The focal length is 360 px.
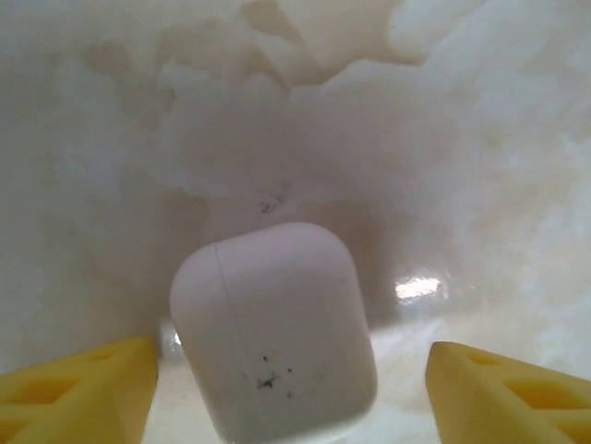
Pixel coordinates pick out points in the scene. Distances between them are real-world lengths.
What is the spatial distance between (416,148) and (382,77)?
20mm

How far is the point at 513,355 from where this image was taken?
0.394 feet

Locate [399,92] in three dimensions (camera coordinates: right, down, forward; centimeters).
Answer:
(2.8, -3.4, 9.2)

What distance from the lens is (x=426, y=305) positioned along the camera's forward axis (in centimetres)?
10.9

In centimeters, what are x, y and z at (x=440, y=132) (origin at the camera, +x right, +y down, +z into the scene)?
(4.0, -2.5, 9.6)

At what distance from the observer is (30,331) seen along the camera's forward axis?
3.61 inches

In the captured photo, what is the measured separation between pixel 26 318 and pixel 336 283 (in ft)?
0.26

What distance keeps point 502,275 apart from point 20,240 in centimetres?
13.3

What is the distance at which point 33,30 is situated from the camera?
7.6cm

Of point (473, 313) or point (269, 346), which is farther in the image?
point (473, 313)

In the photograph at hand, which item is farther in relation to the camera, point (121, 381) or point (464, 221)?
point (464, 221)

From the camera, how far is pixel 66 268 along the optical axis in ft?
0.29

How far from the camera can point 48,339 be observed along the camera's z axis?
93 millimetres

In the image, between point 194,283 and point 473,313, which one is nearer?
point 194,283

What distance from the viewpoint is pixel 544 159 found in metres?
0.10

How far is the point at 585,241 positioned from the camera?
113 mm

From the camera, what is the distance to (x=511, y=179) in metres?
0.10

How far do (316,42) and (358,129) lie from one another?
23mm

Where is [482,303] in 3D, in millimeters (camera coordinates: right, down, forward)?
(60, 25, 113)
